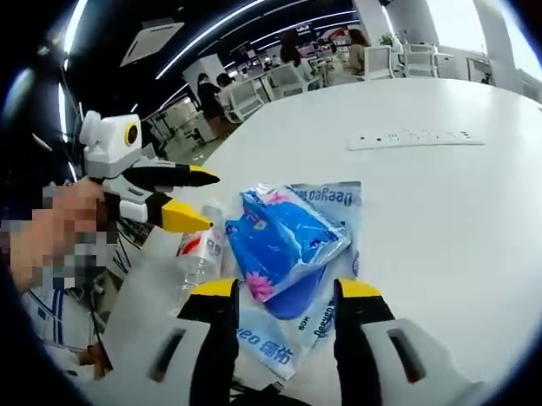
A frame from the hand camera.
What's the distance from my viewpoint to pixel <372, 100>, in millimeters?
416mm

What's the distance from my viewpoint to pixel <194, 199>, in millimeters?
406mm

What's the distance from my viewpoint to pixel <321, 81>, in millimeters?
1974mm

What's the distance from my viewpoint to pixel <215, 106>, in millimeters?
2848mm

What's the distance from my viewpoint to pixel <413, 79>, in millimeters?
458mm

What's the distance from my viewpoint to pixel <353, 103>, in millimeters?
438mm

